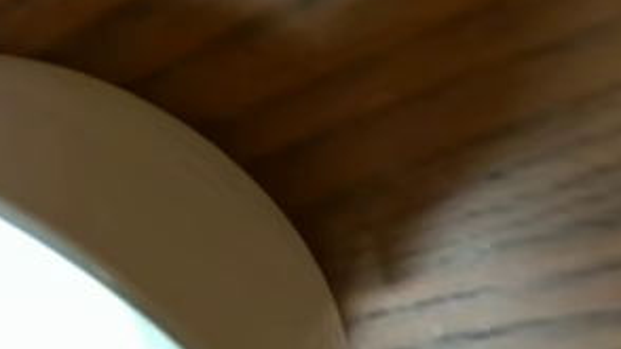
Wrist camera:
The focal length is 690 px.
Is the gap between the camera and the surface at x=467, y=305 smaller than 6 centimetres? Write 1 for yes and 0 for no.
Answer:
0
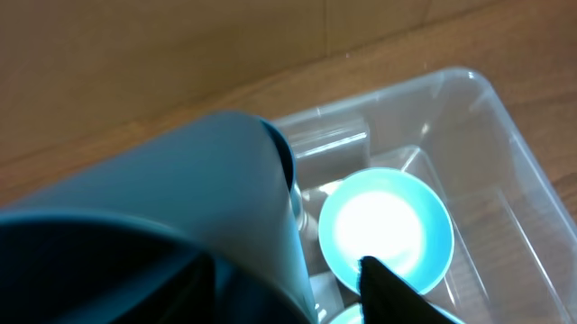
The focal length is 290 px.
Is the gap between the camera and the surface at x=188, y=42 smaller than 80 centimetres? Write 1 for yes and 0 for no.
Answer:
1
